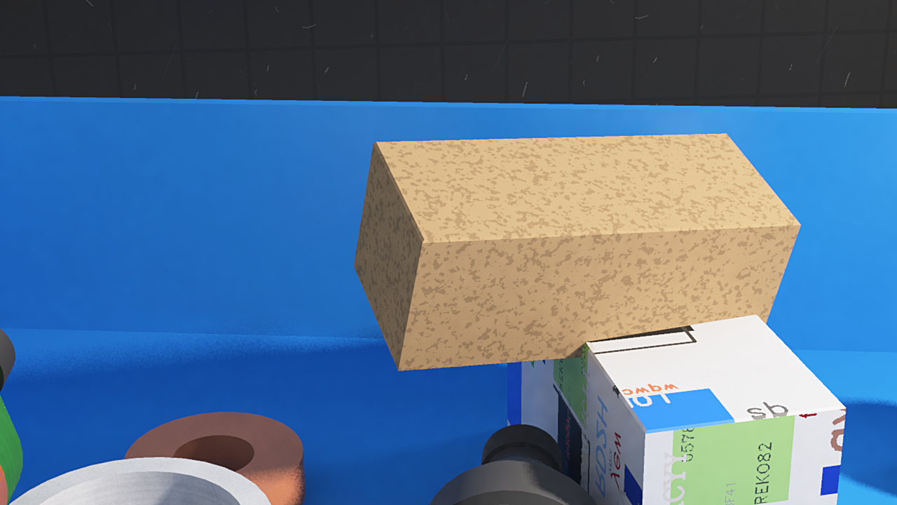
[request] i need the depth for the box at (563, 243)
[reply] I'd estimate 51.4 cm.
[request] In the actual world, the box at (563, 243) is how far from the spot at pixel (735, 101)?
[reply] Around 65.8 cm, point to point.
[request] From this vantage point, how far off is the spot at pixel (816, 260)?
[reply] The spot at pixel (816, 260) sits about 71.8 cm away.
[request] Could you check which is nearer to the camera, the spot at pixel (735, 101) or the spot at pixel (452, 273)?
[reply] The spot at pixel (452, 273) is in front.
